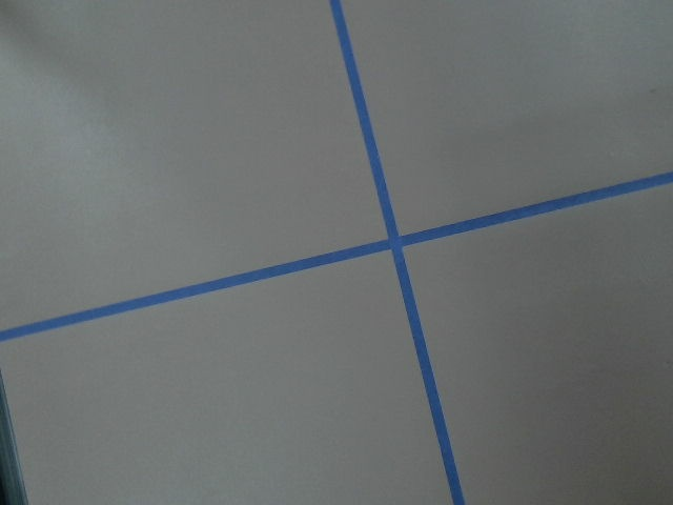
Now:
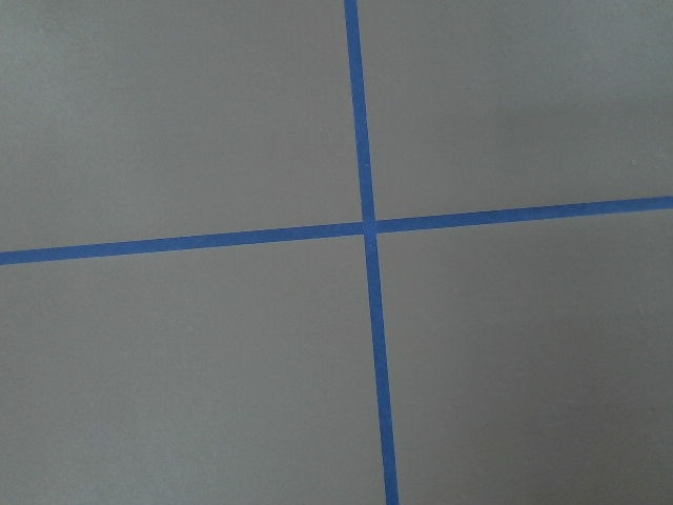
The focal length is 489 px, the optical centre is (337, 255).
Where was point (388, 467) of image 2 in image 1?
[443, 444]
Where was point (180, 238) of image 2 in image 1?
[240, 275]
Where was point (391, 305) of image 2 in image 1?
[424, 305]
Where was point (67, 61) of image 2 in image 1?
[129, 146]
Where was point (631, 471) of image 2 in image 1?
[656, 419]
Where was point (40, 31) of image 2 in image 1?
[103, 125]
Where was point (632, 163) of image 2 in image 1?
[610, 154]
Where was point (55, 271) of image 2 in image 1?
[141, 318]
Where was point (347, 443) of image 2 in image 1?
[404, 428]
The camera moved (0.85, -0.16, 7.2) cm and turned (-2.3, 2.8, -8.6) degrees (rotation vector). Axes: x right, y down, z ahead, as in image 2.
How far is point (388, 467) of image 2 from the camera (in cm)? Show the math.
Match in image 1: (443, 444)
Lens distortion: small
Without the rotation = (443, 444) rotated by (2.3, -2.8, 8.6) degrees = (390, 432)
Disparity in y = 432 − 467 = -35 px
Pixels from centre = 432 − 255 = 177 px
Depth = (focal length × move down − pixels from centre × move ahead) ÷ disparity = (489 × (-0.16) − 177 × 7.2) ÷ (-35) = (-78.24 − 1274.4) ÷ (-35) = -1352.64 ÷ (-35) = 38.6 cm
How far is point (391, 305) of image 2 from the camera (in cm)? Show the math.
Match in image 1: (424, 305)
Lens distortion: small
Without the rotation = (424, 305) rotated by (2.3, -2.8, 8.6) degrees = (392, 296)
Disparity in y = 296 − 305 = -9 px, too small to triangulate
Depth ≈ 38.3 cm
